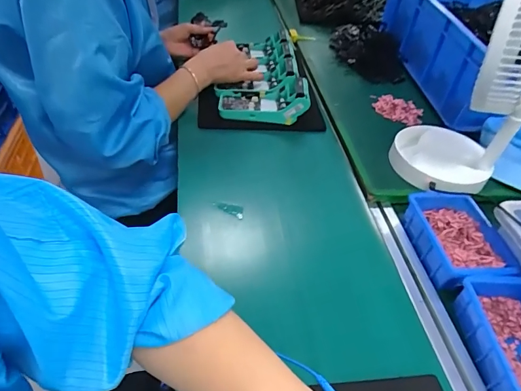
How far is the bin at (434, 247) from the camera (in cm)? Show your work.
Edge pixels: (410, 194), (459, 286)
True size: about 14.7 cm
Size in pixels = sqrt((459 - 410)^2 + (286 - 194)^2) = 104 px
Focal length: about 380 px
Distance = focal length * true size / size in pixels = 380 * 14.7 / 104 = 53.7 cm
